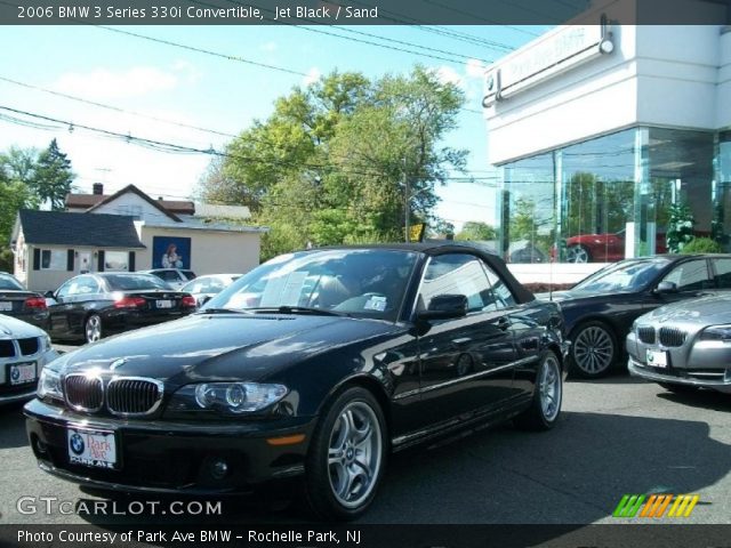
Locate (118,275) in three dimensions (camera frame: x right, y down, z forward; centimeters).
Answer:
(-450, 3, 1282)

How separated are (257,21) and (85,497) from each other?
547 inches

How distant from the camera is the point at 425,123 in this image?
47.6 meters

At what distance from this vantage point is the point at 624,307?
8.70 metres

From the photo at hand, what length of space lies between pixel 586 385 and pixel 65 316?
360 inches

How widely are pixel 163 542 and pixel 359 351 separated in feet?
4.41

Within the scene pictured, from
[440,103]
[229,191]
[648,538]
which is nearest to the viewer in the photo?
[648,538]

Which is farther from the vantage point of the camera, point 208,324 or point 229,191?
point 229,191

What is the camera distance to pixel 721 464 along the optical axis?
4828 mm

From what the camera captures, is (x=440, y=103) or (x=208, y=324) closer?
(x=208, y=324)

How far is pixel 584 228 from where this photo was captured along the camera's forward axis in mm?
22047

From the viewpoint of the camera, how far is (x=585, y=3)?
21.6 meters

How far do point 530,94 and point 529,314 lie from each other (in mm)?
19917

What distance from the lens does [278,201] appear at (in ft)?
174

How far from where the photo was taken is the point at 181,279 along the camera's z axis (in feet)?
89.5

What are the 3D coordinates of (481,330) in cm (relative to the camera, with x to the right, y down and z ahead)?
(81, 40, 493)

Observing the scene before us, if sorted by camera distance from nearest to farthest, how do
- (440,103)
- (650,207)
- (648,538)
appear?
(648,538)
(650,207)
(440,103)

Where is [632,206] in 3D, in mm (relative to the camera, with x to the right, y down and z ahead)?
(7640, -1947, 20188)

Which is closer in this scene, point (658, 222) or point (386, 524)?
point (386, 524)

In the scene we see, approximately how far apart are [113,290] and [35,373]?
637cm

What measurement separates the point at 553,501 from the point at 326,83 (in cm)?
6285

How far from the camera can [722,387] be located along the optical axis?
20.9 feet

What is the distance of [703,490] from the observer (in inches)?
168
